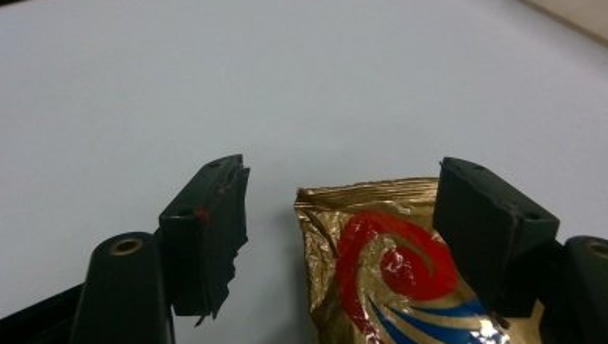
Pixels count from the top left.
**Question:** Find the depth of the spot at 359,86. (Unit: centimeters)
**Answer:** 19.6

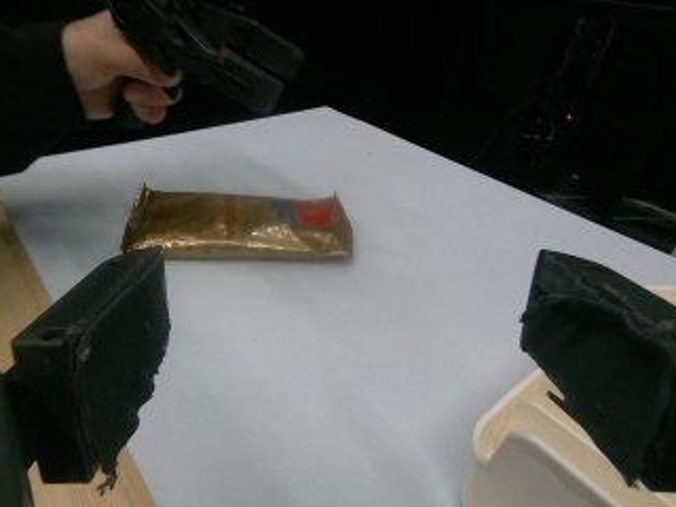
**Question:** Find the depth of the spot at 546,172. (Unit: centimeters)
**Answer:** 195.8

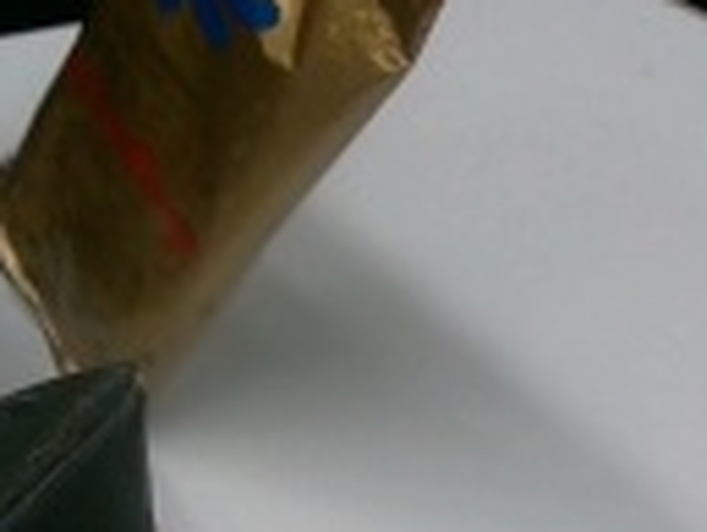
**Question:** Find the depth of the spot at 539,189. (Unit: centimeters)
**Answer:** 49.6

